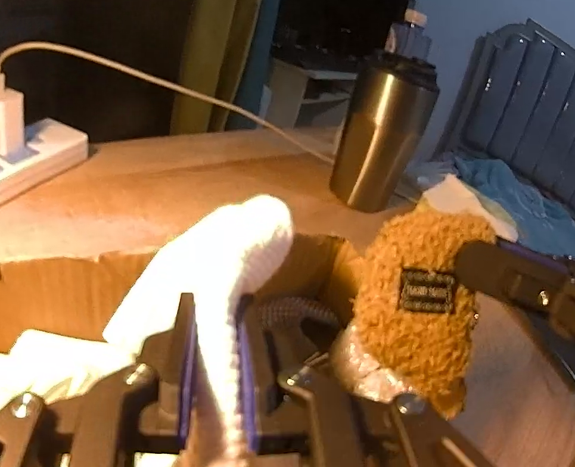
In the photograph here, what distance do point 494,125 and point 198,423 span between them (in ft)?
7.072

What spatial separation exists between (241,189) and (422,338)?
10.59 inches

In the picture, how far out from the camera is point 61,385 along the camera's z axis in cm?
12.2

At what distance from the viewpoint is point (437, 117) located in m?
1.881

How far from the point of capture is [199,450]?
85 millimetres

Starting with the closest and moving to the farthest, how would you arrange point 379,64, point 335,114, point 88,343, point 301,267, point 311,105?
point 88,343 → point 301,267 → point 379,64 → point 311,105 → point 335,114

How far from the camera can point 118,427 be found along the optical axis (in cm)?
5.9

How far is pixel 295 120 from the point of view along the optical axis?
46.42 inches

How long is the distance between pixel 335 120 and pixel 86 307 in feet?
4.903

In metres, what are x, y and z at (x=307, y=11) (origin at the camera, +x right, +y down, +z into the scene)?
(0.131, -0.982, 1.419)

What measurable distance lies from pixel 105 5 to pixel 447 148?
6.082 feet

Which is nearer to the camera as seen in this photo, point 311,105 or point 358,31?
point 311,105

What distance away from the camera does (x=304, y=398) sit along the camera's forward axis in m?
0.077

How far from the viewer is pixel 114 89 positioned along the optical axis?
69.9 cm

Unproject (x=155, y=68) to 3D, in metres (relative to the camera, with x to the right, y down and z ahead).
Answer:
(-0.298, -0.390, 0.756)

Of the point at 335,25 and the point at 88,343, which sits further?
the point at 335,25

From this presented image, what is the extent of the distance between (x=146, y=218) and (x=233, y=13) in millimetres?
726

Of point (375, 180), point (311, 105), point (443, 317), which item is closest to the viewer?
point (443, 317)

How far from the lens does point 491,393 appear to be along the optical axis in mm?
246

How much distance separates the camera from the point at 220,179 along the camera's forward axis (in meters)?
0.371

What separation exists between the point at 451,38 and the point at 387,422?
209.6 cm

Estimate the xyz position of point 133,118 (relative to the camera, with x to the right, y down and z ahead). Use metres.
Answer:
(-0.361, -0.276, 0.787)

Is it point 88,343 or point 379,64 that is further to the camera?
point 379,64
